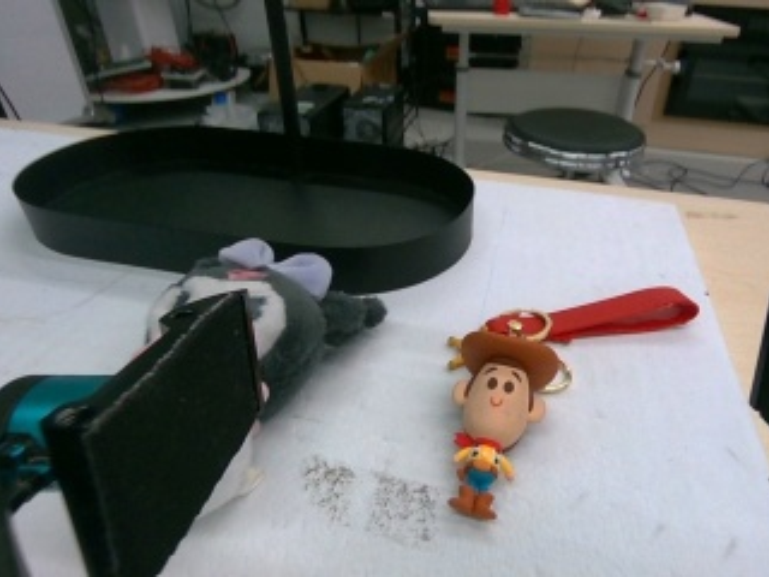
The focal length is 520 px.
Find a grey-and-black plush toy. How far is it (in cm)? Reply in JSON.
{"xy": [308, 318], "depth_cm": 20.3}
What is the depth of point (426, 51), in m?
2.609
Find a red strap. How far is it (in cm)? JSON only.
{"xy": [652, 308], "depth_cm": 26.1}
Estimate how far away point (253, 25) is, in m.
3.047
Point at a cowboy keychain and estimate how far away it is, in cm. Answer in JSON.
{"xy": [517, 369], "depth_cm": 20.6}
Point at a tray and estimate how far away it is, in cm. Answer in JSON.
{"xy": [142, 198], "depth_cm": 37.3}
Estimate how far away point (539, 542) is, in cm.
17.2
